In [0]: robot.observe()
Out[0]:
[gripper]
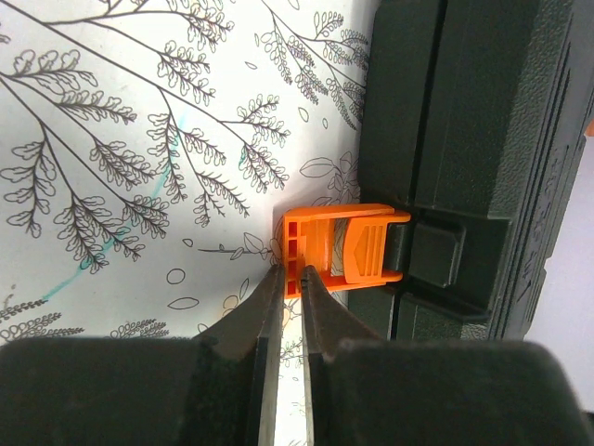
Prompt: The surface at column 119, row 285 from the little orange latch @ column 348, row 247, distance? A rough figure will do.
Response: Roughly 3 inches in a straight line.

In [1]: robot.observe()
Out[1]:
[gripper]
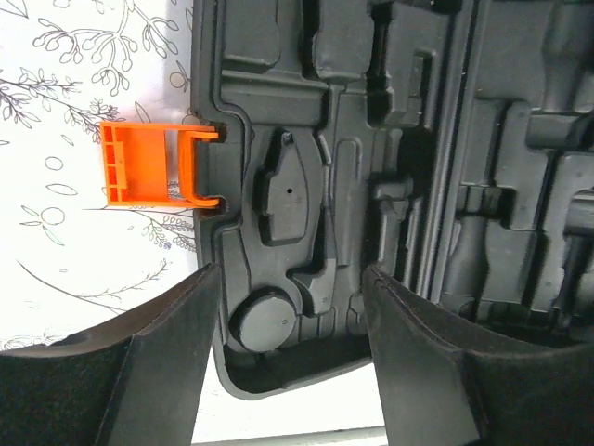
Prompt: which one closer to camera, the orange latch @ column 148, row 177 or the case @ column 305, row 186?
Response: the orange latch

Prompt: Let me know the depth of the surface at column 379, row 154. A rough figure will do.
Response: The camera is 9 inches from the surface at column 379, row 154.

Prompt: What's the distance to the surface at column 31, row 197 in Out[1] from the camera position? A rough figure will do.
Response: Roughly 6 inches from the viewpoint.

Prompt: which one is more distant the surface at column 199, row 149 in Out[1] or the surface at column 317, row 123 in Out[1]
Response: The surface at column 317, row 123 in Out[1] is further away.

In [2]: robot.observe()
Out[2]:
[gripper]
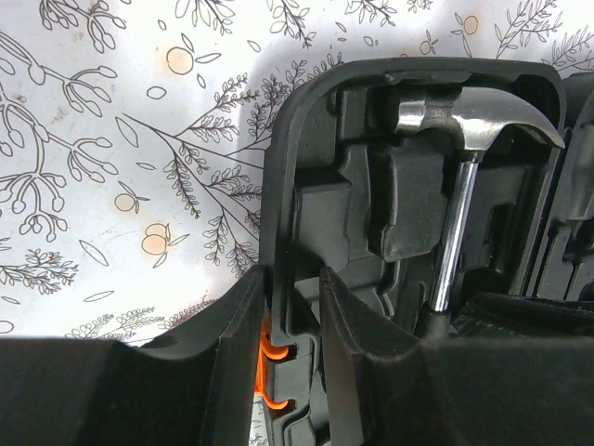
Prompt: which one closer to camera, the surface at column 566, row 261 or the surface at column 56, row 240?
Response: That would be the surface at column 56, row 240.

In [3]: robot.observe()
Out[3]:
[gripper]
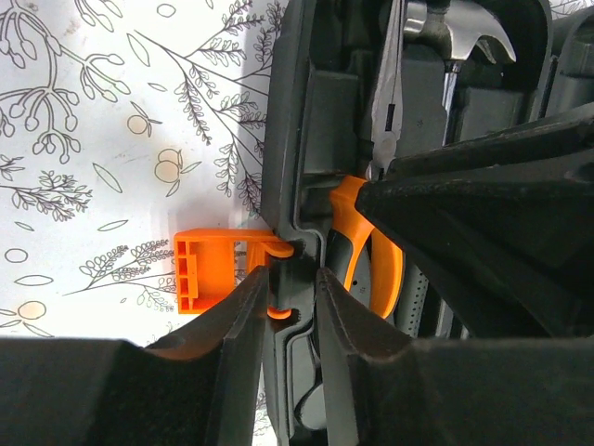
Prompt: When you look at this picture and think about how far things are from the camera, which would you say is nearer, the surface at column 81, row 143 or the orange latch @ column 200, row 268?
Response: The surface at column 81, row 143 is the nearer one.

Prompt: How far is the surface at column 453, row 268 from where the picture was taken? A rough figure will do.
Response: 5 inches from the camera.

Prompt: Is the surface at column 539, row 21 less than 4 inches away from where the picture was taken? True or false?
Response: false

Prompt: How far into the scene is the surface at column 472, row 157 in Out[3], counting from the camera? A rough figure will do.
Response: It's 4 inches away.

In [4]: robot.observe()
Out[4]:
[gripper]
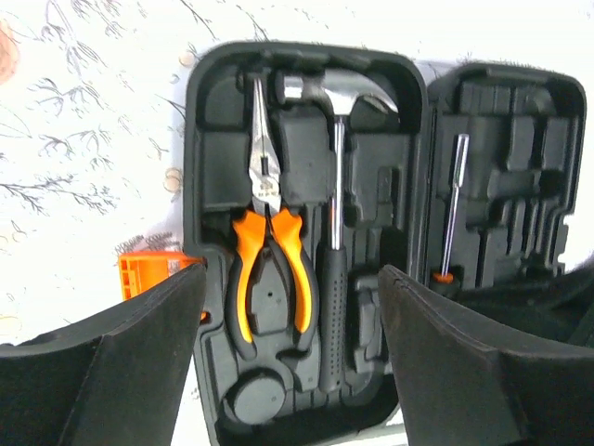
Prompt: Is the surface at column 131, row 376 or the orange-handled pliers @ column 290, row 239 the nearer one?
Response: The surface at column 131, row 376, I think.

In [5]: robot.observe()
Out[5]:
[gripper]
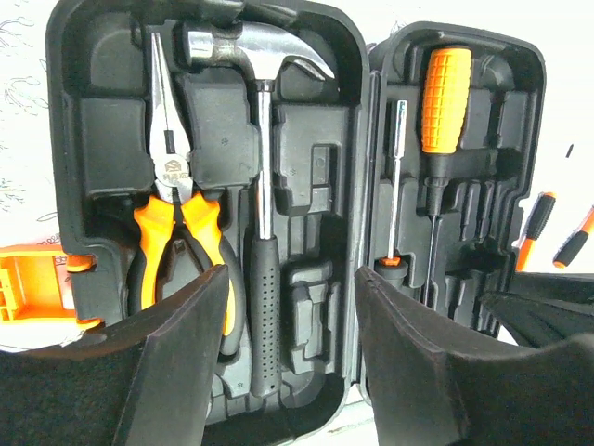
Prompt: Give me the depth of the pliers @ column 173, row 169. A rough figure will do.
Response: About 7 inches.

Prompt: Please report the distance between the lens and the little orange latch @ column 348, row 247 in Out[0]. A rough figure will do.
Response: That's 6 inches.

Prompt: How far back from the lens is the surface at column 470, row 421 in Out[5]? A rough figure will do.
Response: Somewhere near 2 inches.

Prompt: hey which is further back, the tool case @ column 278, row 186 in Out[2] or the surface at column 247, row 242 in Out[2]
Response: I think the surface at column 247, row 242 in Out[2].

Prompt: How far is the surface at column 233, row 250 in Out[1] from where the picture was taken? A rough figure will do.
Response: That's 7 inches.

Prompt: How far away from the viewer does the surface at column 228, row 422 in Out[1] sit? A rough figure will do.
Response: Looks like 9 inches.

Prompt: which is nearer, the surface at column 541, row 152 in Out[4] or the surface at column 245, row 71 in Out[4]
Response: The surface at column 245, row 71 in Out[4].

